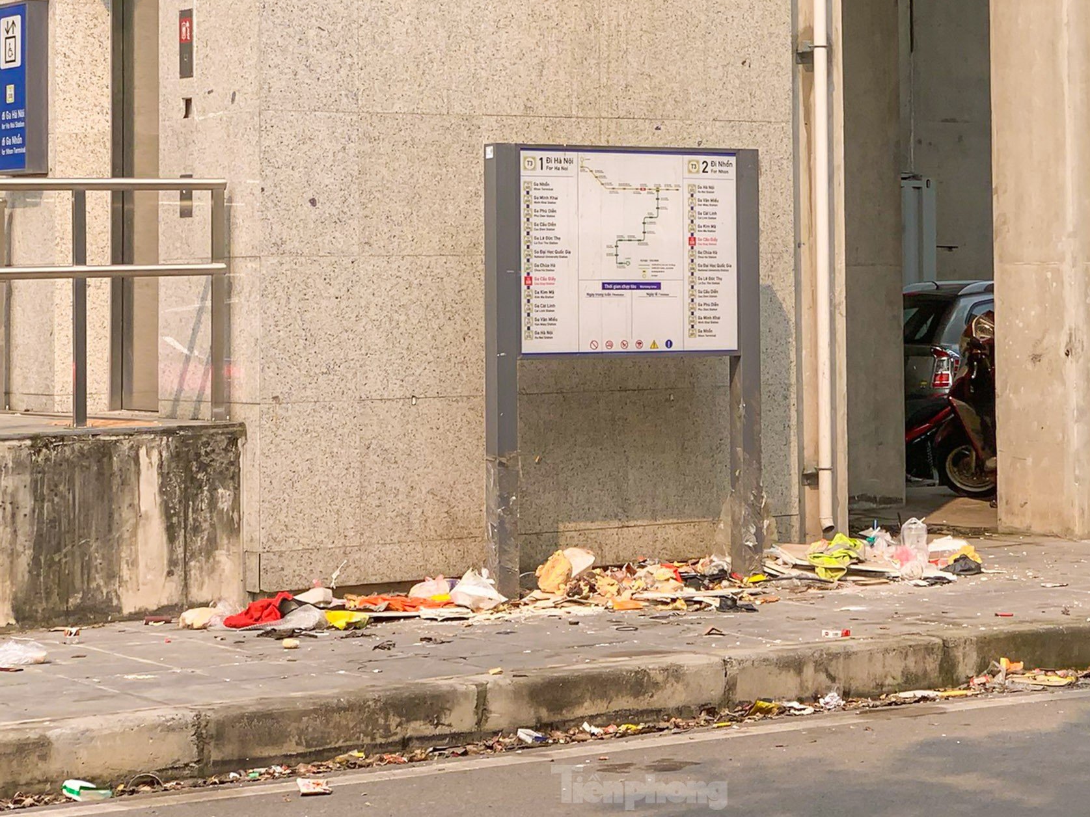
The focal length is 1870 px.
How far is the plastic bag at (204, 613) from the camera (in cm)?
907.0
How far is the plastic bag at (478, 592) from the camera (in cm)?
943.8
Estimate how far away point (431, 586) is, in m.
9.65
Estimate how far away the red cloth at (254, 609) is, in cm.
905.5
